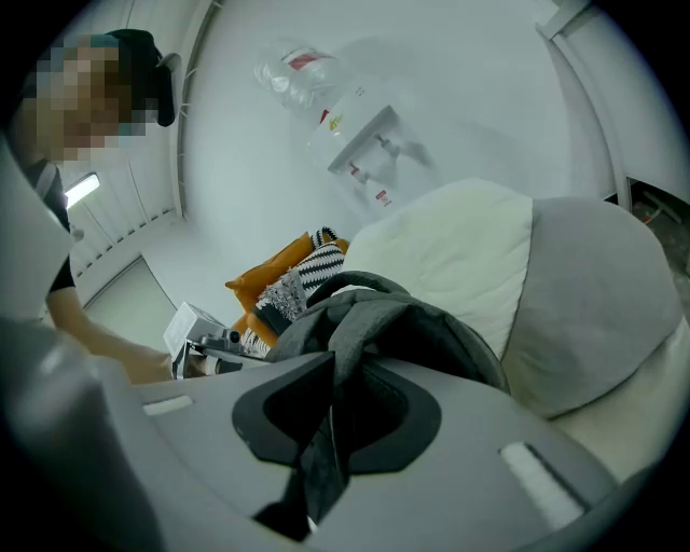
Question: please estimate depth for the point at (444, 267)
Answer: 26.0 centimetres

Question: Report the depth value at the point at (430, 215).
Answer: 27.5 centimetres

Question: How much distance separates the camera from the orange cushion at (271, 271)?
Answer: 69.6 centimetres

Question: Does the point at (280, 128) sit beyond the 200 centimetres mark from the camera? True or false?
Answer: false

